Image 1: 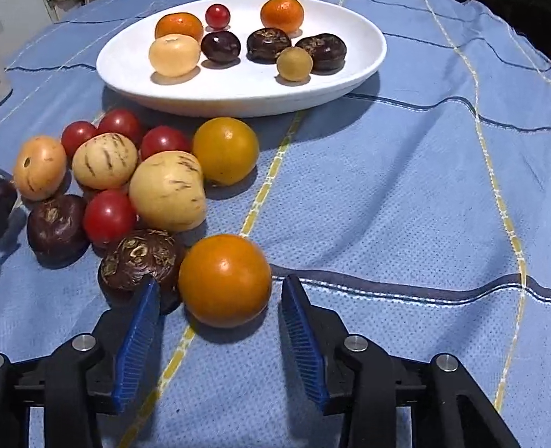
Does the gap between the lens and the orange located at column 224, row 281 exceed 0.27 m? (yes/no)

No

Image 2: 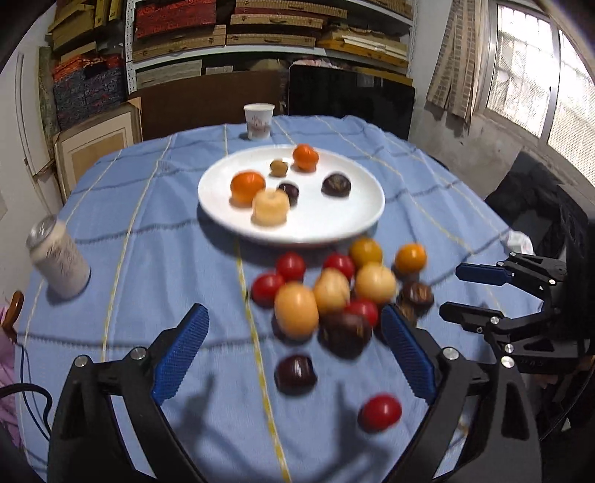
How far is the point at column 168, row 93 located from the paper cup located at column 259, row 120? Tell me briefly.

Roughly 0.943 m.

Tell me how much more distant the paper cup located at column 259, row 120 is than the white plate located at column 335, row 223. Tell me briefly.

0.179 m.

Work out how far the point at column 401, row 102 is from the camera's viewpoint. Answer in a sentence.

That's 1.320 m.

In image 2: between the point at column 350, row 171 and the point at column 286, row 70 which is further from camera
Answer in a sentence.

That would be the point at column 286, row 70.

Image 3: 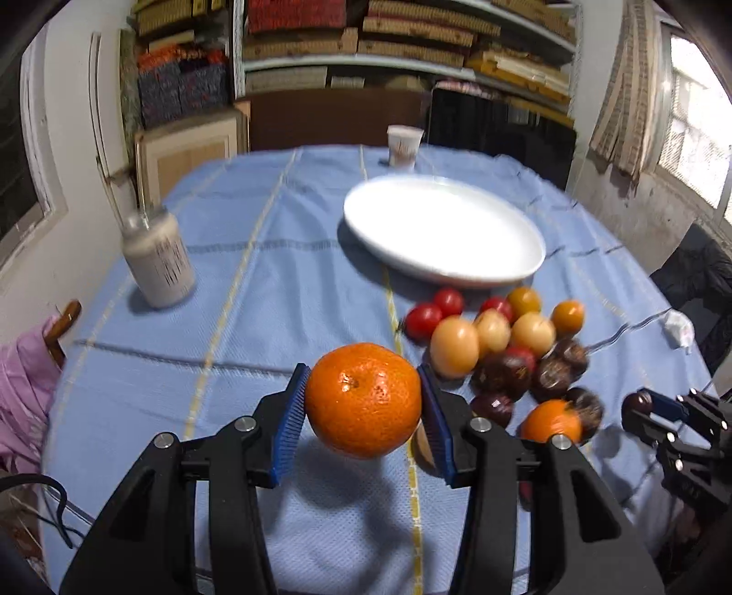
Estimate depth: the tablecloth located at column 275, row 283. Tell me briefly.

Looks like 0.271 m.

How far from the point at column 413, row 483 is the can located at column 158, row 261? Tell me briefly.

0.270 m or so.

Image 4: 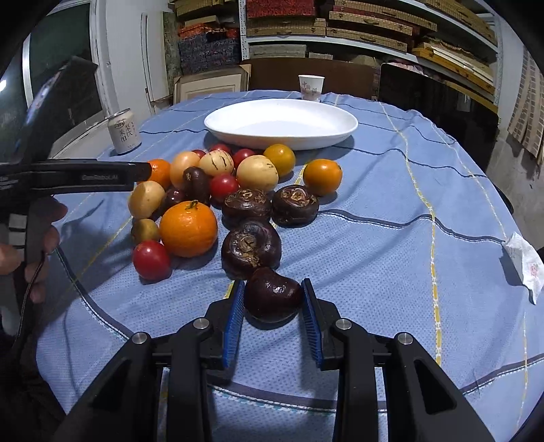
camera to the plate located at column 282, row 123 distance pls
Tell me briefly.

0.355 m, roughly.

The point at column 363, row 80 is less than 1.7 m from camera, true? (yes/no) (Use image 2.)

Yes

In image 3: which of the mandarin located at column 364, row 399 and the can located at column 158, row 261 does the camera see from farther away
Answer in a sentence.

My answer is the can.

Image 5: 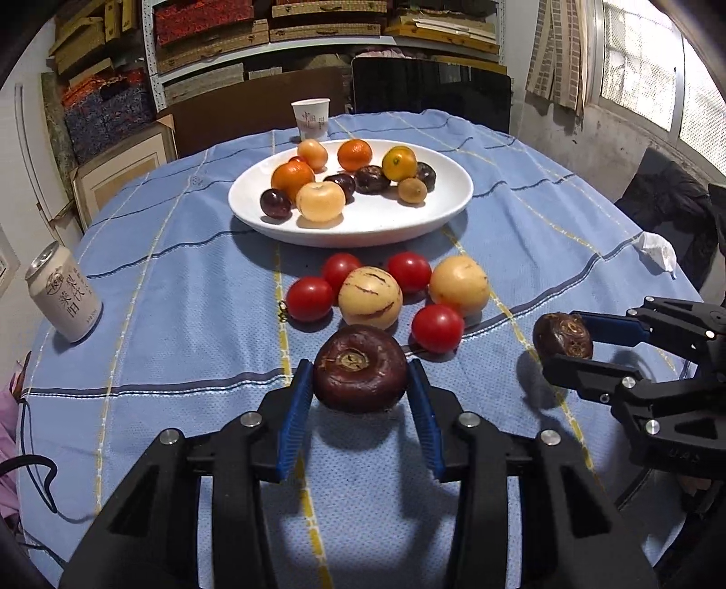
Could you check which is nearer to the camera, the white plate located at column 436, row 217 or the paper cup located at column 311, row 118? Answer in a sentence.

It looks like the white plate is nearer.

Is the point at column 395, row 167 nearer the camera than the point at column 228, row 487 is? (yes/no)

No

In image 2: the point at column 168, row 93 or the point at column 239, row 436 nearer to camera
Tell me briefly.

The point at column 239, row 436.

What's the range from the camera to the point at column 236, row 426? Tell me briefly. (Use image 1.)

About 0.107 m from the camera.

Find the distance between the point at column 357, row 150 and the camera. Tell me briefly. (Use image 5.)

Estimated at 0.311 m.

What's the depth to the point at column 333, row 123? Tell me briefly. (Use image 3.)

Looks like 1.141 m.

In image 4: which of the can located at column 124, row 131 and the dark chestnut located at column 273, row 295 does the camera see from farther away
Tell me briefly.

The can, by depth.

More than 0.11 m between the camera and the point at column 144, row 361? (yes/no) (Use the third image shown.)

Yes

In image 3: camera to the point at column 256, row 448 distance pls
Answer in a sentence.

The depth is 0.067 m.

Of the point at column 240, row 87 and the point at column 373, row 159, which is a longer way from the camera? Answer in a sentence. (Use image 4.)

The farther one is the point at column 240, row 87.

